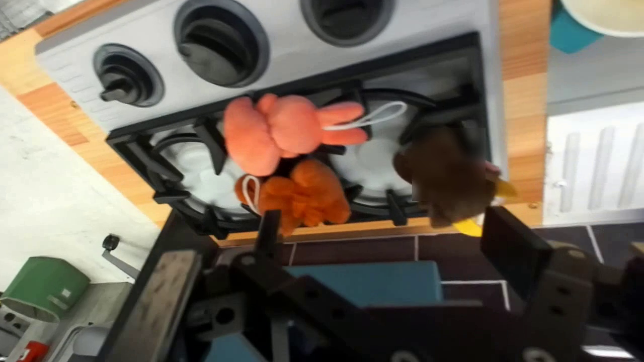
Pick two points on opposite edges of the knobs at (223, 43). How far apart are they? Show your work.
True size ≈ 5.2 cm
Opposite edges: (175, 43), (268, 43)
Size in the image = 268 - 175 = 93 px
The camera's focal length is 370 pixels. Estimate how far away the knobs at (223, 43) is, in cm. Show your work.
Depth = focal length * true size / size in the image = 370 * 5.2 / 93 = 20.7 cm
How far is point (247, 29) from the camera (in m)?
0.205
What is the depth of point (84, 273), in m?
2.098
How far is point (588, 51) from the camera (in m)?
0.249
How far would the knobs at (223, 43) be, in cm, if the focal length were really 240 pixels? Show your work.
Depth = focal length * true size / size in the image = 240 * 5.2 / 93 = 13.4 cm
